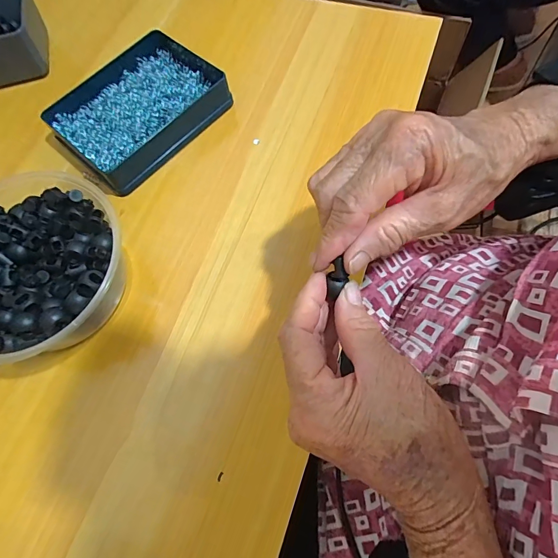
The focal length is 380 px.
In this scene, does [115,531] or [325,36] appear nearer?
[115,531]

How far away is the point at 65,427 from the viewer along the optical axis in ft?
0.890

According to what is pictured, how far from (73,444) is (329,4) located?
48.8 cm

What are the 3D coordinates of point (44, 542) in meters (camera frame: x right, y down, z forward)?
(-0.150, 0.169, 0.241)

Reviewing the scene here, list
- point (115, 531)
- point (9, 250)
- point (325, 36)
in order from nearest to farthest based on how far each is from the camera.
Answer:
point (115, 531)
point (9, 250)
point (325, 36)

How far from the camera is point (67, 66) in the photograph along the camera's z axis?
0.450 metres

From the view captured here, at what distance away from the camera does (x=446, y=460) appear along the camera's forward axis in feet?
0.557

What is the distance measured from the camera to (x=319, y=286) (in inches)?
8.28

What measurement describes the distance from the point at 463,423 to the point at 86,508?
0.244 metres

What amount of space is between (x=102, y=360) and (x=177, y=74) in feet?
0.924

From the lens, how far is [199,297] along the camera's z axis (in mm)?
300

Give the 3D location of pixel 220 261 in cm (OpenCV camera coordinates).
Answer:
(-4.9, -1.4, 31.1)

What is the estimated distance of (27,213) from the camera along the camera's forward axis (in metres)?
0.278

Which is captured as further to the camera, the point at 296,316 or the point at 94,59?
the point at 94,59

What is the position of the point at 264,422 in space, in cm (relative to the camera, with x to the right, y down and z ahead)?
(-1.1, 10.6, 27.8)

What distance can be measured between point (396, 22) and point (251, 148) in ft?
0.723

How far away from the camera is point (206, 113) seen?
36.7 centimetres

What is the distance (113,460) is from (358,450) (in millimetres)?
177

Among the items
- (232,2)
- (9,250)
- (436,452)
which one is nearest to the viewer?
(436,452)

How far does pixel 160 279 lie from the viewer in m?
0.313

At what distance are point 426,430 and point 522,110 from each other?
189 mm

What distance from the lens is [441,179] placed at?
193mm
